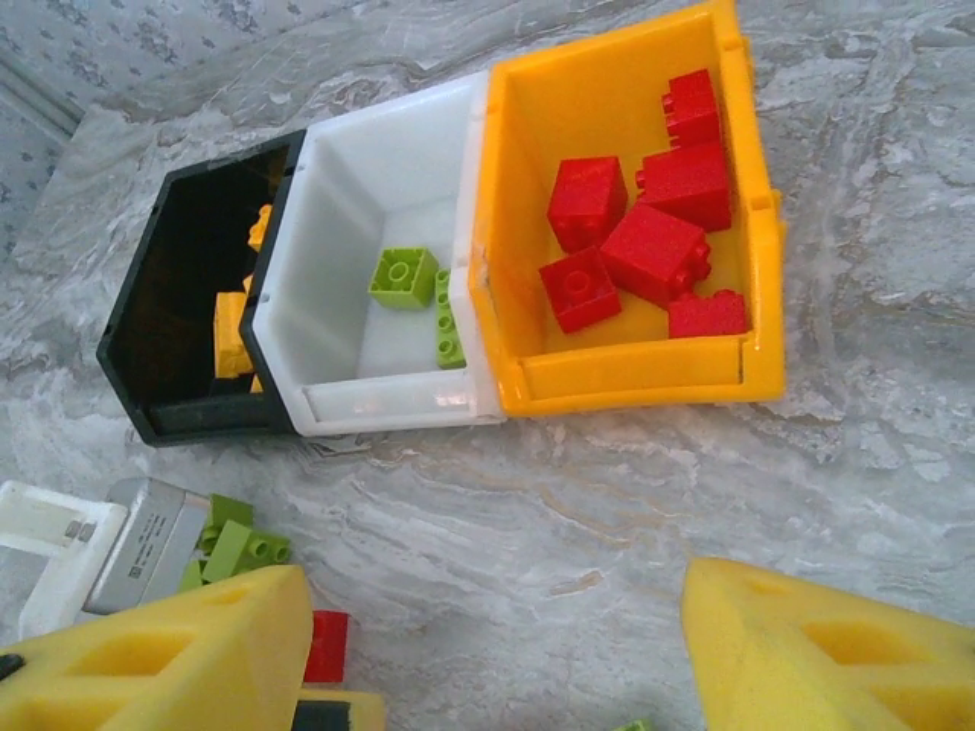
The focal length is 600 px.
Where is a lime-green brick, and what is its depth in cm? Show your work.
Pixel: (404, 274)
Endpoints: (373, 272), (433, 282)
Apparent span = sqrt((433 - 373)^2 + (282 - 272)^2) = 61 px
Actual span ≈ 3.7 cm
Distance = focal length * actual span / apparent span = 600 * 3.7 / 61 = 36.4 cm
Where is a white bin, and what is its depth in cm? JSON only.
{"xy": [384, 178], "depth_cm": 38.0}
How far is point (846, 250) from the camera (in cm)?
27.9
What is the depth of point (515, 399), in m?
0.269
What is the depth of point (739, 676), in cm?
7.4
